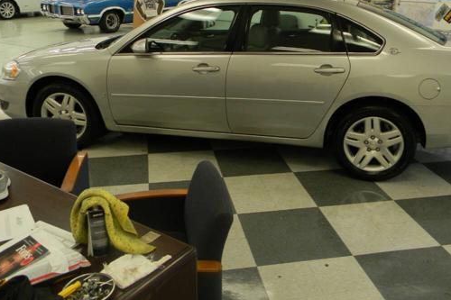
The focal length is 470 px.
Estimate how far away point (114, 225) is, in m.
1.479
